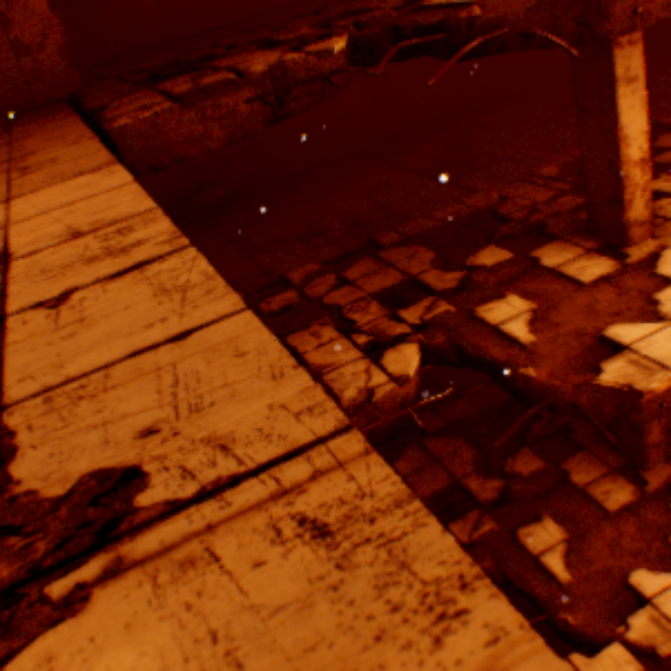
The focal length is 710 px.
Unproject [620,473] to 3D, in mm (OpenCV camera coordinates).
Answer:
(3622, 1733, 9351)

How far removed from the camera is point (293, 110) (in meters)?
5.26

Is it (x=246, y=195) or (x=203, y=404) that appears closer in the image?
(x=203, y=404)

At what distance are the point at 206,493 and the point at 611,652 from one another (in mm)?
7499

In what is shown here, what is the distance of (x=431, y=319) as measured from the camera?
7.49 m

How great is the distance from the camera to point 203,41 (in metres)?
9.98

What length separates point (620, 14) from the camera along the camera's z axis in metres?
4.37

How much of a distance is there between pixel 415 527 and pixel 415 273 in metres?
7.70

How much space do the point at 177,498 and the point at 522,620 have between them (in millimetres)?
517

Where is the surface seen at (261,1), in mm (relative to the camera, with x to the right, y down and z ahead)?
(-1364, -6120, 12654)

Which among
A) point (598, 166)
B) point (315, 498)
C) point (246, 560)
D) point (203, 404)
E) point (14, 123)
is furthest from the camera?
point (598, 166)

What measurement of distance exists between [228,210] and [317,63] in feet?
25.9

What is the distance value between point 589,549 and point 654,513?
0.94 metres

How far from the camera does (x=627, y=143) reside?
7.25 m

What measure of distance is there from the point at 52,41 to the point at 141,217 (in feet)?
19.7

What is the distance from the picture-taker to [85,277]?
2.01 metres

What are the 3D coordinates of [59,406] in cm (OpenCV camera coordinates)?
(-54, 13, 137)

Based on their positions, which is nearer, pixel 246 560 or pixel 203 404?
pixel 246 560

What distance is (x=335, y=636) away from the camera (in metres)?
0.77

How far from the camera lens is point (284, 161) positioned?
13.9 meters

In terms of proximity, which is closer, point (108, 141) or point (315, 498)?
point (315, 498)

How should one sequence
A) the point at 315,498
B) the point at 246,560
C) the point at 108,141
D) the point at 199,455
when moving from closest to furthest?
1. the point at 246,560
2. the point at 315,498
3. the point at 199,455
4. the point at 108,141

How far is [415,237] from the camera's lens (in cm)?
955
